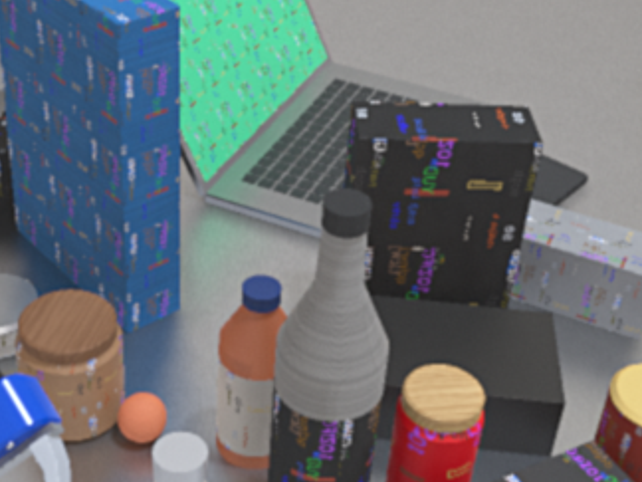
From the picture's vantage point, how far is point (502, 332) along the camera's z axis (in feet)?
3.267

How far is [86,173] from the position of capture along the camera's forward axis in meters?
1.000

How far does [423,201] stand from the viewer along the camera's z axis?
0.983 metres

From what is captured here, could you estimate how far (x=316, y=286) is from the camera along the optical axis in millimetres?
746

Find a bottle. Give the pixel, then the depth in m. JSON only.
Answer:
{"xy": [248, 373], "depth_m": 0.871}

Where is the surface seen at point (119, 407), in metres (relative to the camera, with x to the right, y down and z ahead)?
(-0.166, 0.138, 0.954)

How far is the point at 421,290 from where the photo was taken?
1041 mm

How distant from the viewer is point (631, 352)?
42.66 inches

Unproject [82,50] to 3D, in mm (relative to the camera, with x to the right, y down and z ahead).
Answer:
(-192, -153, 926)

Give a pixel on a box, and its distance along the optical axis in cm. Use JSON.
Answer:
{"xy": [589, 268], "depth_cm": 107.9}

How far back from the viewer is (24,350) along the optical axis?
899 millimetres

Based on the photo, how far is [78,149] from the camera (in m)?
0.996
